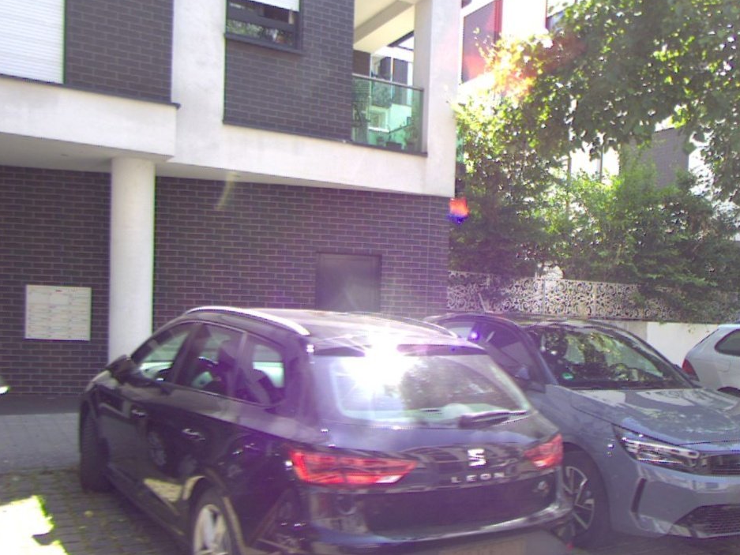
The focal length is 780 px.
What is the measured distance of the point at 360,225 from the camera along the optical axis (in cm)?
1159

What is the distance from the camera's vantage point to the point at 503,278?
12663 mm

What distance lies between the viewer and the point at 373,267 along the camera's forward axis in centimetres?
1173

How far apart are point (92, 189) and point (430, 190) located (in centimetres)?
475

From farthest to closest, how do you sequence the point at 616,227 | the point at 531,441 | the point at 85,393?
1. the point at 616,227
2. the point at 85,393
3. the point at 531,441

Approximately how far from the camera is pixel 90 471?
18.4 feet

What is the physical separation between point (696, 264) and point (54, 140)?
1228 centimetres

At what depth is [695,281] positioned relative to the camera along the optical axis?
48.7ft

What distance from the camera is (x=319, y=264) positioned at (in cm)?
1172

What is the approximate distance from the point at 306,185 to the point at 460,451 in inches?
332

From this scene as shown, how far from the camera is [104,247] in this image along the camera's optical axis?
989 centimetres

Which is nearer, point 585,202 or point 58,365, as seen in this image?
point 58,365

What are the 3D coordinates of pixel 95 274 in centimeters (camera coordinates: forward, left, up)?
(1101, 377, 3)

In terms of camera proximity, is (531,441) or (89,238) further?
(89,238)

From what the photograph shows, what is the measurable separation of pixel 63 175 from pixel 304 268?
3.46 meters

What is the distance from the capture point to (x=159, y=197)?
1123 centimetres

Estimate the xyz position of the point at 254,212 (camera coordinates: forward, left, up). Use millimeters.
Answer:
(11371, 1635, 880)

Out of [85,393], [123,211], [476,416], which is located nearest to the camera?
[476,416]

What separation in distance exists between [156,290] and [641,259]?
28.1ft

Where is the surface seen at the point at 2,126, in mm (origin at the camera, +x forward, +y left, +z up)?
(8702, 3892, 1522)

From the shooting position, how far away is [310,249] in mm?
11560

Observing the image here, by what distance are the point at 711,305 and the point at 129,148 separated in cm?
1064

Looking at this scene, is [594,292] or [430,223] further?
[594,292]
